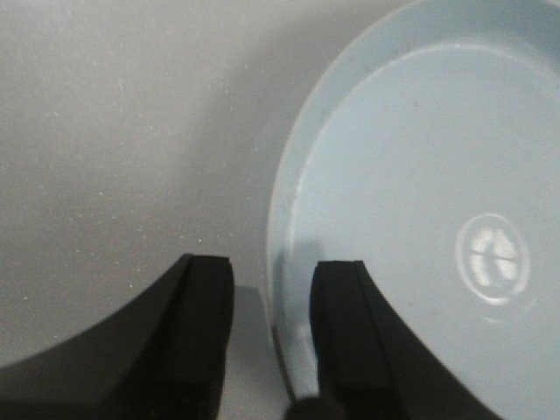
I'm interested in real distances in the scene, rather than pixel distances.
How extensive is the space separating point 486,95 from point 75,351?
6.38 inches

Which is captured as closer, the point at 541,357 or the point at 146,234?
the point at 146,234

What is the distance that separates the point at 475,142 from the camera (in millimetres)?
166

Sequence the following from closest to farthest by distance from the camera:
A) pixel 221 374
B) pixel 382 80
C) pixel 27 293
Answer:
1. pixel 221 374
2. pixel 27 293
3. pixel 382 80

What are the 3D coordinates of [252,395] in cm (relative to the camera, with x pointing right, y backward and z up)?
(-1.0, -15.3, -7.3)

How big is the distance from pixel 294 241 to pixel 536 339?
10.4 cm

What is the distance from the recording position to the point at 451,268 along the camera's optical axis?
6.34 inches

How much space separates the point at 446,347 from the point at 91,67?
0.159 m

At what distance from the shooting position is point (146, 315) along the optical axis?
0.084 metres

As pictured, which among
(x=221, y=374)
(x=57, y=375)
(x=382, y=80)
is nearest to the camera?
(x=57, y=375)

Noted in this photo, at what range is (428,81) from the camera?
16.3cm

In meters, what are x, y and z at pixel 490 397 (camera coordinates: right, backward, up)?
(0.078, -0.161, -0.077)

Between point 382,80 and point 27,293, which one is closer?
point 27,293

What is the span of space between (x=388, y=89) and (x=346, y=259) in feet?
0.211

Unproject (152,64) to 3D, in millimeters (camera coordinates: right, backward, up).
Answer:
(-44, -147, 43)

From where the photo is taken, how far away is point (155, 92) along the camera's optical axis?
0.481 feet

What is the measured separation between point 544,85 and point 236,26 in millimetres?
125

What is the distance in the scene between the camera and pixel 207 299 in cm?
9.5

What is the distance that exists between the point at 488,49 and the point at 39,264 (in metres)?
0.179

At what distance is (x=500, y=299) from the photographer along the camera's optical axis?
165 millimetres

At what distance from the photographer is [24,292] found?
0.138 metres

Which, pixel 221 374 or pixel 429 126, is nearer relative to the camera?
pixel 221 374

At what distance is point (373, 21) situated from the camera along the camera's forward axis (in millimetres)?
162
